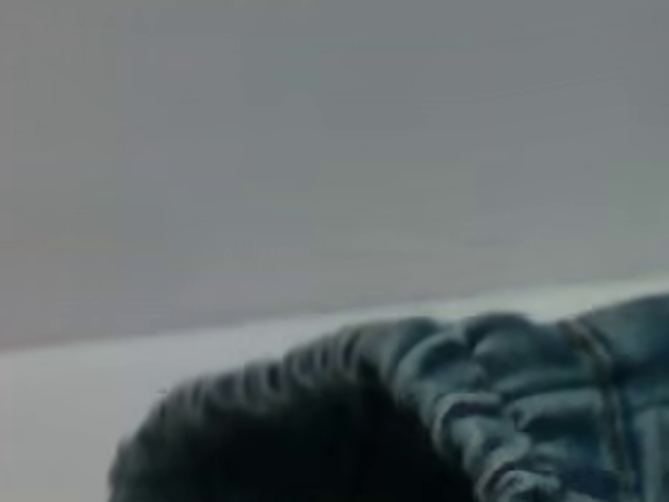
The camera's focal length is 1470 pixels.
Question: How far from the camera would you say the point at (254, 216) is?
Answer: ~0.389 metres

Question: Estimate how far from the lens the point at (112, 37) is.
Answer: ~0.339 metres

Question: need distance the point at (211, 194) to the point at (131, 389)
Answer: ~0.054 metres

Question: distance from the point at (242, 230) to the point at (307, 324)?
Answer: ~0.038 metres

